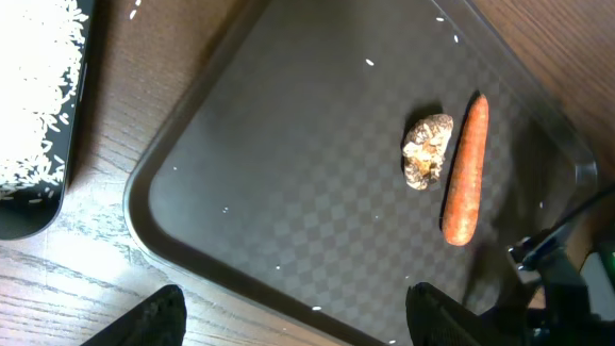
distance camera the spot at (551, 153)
around 0.371 m
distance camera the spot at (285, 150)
around 0.268 m
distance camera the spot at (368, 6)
around 0.270 m
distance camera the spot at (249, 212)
around 0.268 m
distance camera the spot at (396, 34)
around 0.283 m
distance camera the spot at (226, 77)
around 0.244 m
